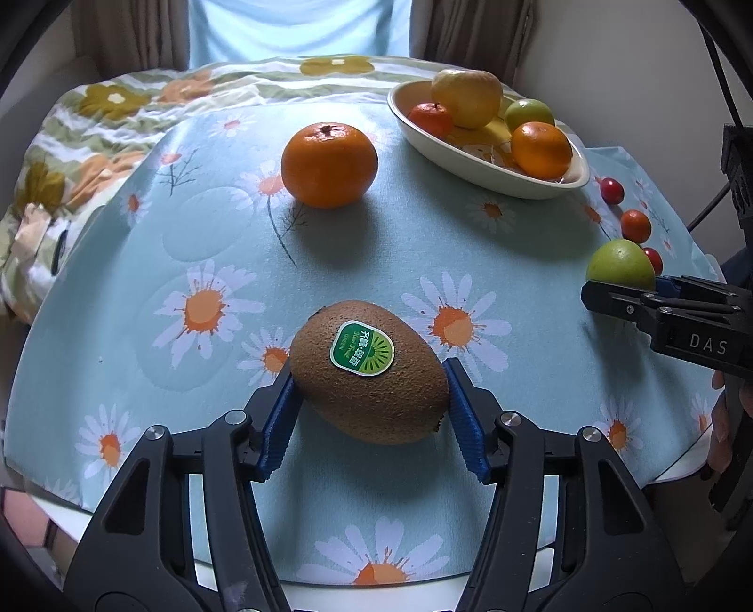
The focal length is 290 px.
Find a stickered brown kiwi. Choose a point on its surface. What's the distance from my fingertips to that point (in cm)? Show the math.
Where the fingertips would meet: at (374, 363), depth ≈ 13.1 cm
Stickered brown kiwi: at (369, 372), depth ≈ 8.9 cm
Forward = object depth − fingertip depth = 8.9 − 13.1 = -4.2 cm
Right of the fingertips ≈ -0.1 cm
Down from the fingertips ≈ -0.8 cm
Total distance = √(forward² + right² + down²) = √((-4.2)² + (-0.1)² + (-0.8)²) = 4.3 cm
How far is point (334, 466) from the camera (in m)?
0.10
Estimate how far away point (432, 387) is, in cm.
9.3
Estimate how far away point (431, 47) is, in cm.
104.8
